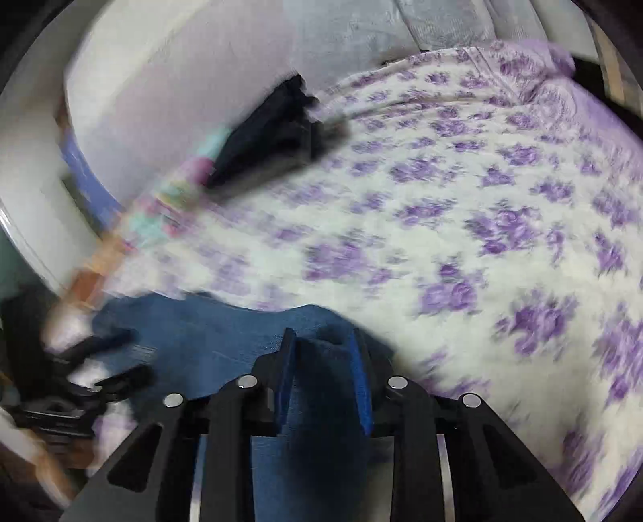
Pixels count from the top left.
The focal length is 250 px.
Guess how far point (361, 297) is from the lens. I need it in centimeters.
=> 19.0cm
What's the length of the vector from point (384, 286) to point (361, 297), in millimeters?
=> 19mm
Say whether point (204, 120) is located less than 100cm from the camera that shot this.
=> yes
